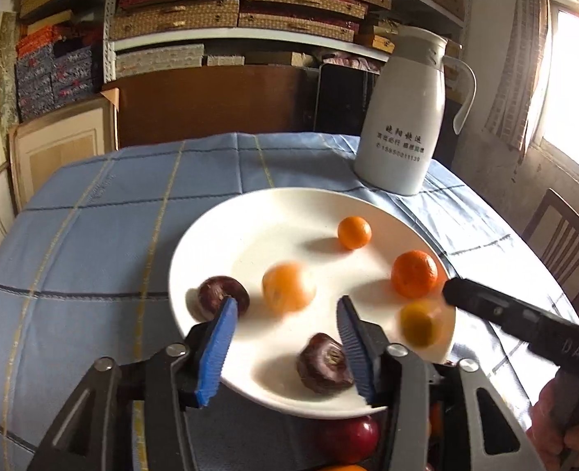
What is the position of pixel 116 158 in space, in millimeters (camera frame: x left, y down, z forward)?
(348, -156, 404)

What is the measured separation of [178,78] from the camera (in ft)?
2.700

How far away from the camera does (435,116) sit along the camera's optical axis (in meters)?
0.331

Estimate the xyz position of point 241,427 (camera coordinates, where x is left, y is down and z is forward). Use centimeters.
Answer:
(3.2, 12.9, 13.1)

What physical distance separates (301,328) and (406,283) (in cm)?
10.2

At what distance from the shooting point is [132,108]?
815mm

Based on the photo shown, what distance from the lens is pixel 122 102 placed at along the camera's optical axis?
782 millimetres

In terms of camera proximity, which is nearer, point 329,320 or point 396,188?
point 329,320

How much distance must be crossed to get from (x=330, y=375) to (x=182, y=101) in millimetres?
1094

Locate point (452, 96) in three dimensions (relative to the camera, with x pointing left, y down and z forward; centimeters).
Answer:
(-100.3, -85.4, 112.9)

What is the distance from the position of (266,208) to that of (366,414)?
0.231 m

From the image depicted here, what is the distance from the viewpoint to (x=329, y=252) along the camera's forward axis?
26.8 cm

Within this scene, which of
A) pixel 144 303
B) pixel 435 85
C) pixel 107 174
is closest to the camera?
pixel 144 303

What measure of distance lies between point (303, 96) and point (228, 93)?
1.099 ft

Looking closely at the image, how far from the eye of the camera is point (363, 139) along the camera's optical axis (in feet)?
1.355

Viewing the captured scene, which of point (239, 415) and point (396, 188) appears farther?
point (396, 188)

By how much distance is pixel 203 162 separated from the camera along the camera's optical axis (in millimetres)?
414

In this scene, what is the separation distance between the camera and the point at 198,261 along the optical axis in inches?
8.28

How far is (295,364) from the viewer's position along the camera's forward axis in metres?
0.168

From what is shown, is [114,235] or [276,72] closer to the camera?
[114,235]

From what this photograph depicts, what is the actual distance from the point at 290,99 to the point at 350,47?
1.346 feet

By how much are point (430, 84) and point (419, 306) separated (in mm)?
347

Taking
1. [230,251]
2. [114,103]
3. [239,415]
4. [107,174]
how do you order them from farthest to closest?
1. [114,103]
2. [107,174]
3. [230,251]
4. [239,415]
